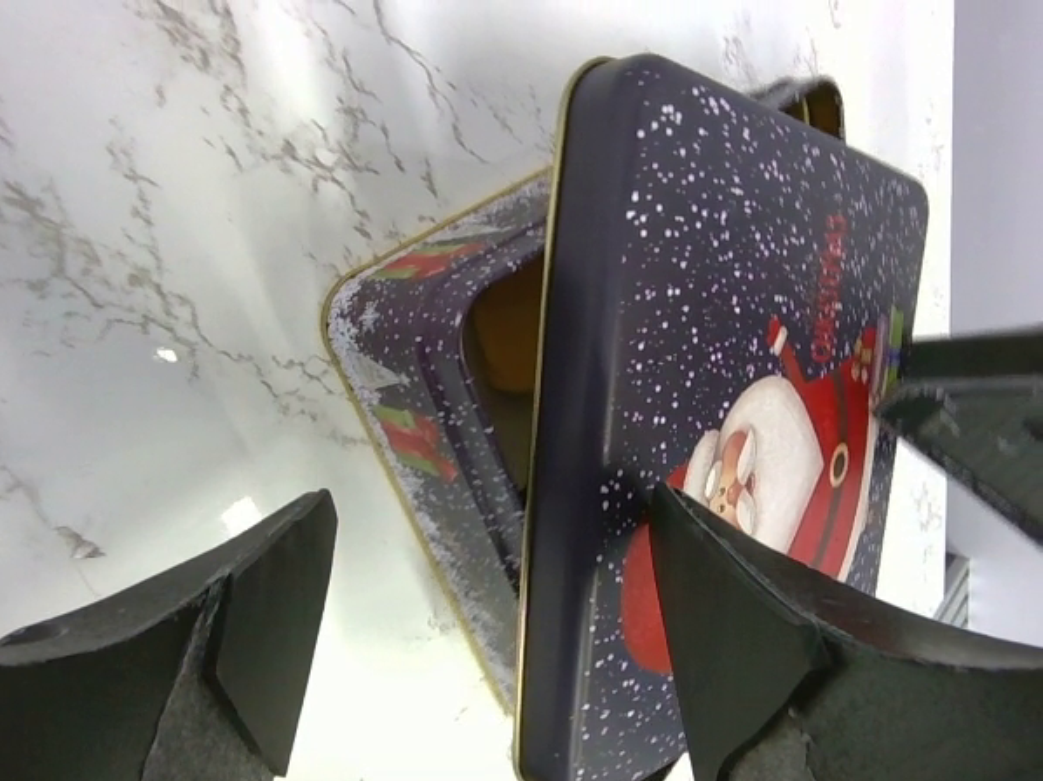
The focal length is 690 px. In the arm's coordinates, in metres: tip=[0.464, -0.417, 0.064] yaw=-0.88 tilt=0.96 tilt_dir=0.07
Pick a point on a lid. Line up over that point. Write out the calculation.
Lid: pixel (731, 251)
Spot straight below the gripper: (487, 506)
Gap right in the picture ~ 0.049 m
Gap up in the picture ~ 0.055 m
Picture right, in the arm's axes = (cos(yaw), sin(yaw)) = (cos(-0.88), sin(-0.88)) = (0.637, -0.771)
Picture up, in the arm's axes = (-sin(yaw), cos(yaw)) = (0.771, 0.637)
Move = gap right * picture right + gap up * picture up = 0.049 * (0.637, -0.771) + 0.055 * (0.771, 0.637) = (0.074, -0.003) m
New position = tip + move = (0.464, -0.417) + (0.074, -0.003) = (0.538, -0.420) m
Length of the move = sqrt(0.074**2 + (-0.003)**2) = 0.074 m
Lined up before the move (within 0.02 m)? 0.074 >= 0.02, so no
